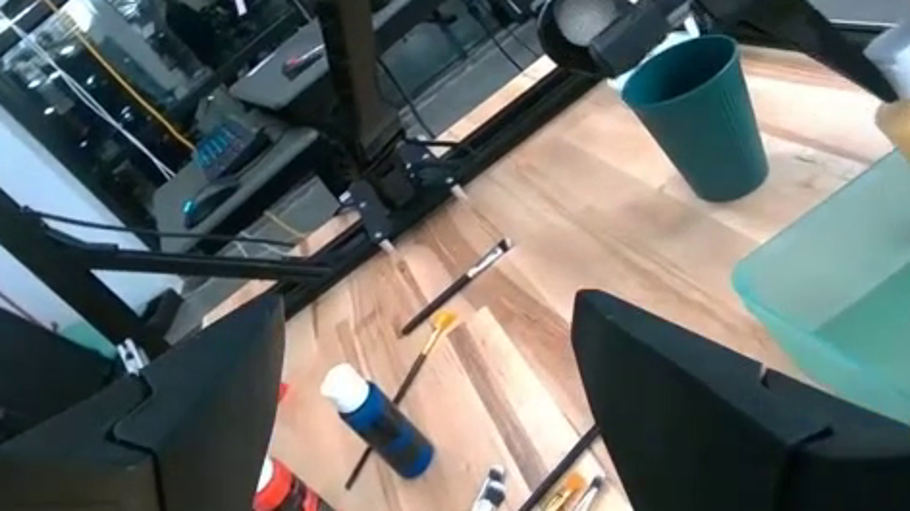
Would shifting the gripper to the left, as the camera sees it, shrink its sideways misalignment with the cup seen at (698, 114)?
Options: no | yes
no

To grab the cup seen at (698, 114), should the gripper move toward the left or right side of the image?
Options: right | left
right

